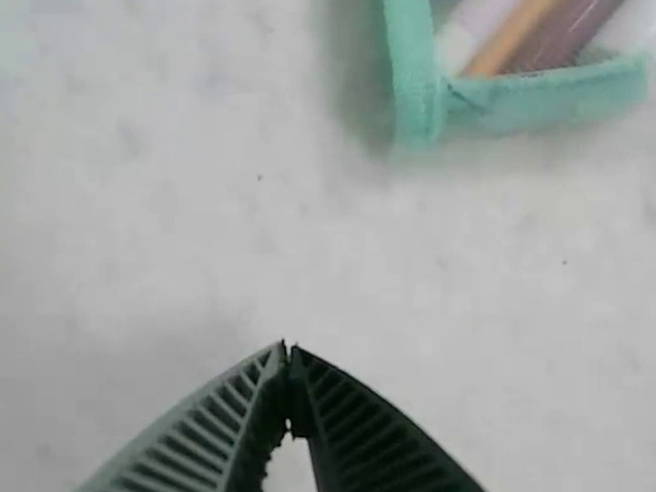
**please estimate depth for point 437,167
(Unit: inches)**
6.3 in.

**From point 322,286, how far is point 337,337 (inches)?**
0.6 in.

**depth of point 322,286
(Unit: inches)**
6.2 in.

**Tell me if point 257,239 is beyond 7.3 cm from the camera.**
Yes.

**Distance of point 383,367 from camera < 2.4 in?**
No.

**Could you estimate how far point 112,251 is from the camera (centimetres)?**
15.9 cm.

